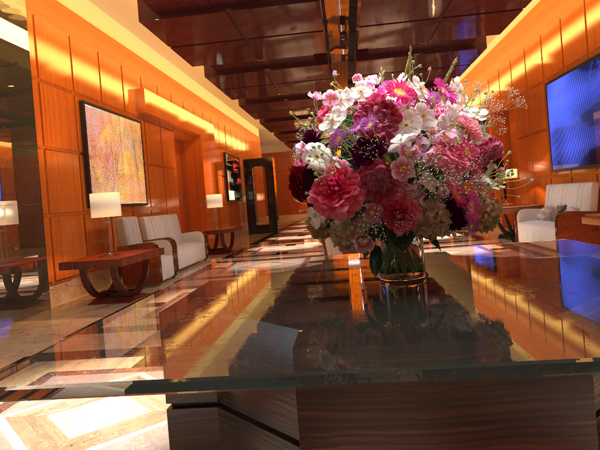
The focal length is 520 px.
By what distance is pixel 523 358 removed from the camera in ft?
2.57

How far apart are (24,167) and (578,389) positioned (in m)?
5.89

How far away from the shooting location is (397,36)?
760 cm

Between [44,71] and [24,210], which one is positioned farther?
[44,71]

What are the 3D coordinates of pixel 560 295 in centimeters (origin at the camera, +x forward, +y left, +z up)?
(118, -59, -21)

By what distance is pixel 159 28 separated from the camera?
6.47 meters

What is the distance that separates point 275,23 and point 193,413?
599cm

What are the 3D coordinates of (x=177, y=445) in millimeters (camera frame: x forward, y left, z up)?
(1378, 326, -641)

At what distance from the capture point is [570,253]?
1.84 meters

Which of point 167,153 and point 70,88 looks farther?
point 167,153

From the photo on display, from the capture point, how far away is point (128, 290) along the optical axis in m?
6.11

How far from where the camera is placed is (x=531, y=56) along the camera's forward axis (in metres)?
9.13

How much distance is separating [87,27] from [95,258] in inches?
141

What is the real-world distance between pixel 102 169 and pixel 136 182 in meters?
1.19

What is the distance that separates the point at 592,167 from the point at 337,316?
7238 mm

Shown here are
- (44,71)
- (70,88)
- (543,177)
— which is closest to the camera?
(44,71)

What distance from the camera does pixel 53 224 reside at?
618cm

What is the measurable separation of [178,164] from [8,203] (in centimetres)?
695

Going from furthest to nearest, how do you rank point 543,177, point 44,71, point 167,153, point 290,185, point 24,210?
1. point 167,153
2. point 543,177
3. point 44,71
4. point 24,210
5. point 290,185

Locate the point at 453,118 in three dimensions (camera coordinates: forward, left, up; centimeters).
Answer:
(141, -42, 23)

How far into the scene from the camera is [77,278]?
671 centimetres

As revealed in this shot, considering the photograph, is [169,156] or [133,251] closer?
[133,251]

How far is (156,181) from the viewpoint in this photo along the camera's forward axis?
9.67 metres
